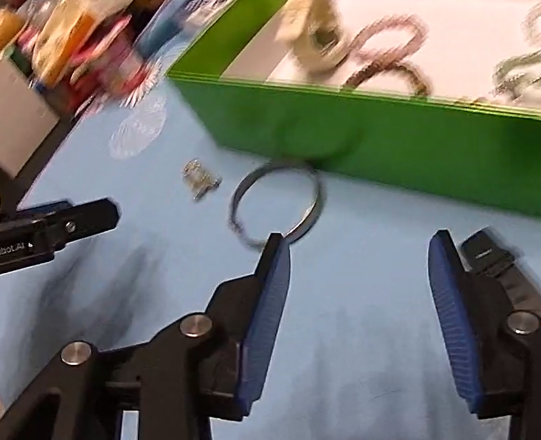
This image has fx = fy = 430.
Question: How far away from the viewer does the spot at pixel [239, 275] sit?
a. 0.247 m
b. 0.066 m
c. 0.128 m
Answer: a

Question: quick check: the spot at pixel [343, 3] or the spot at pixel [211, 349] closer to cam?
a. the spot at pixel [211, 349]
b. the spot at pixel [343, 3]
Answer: a

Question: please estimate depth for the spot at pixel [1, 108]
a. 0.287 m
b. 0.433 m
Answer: b

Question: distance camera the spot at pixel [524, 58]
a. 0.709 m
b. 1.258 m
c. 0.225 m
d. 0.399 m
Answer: c

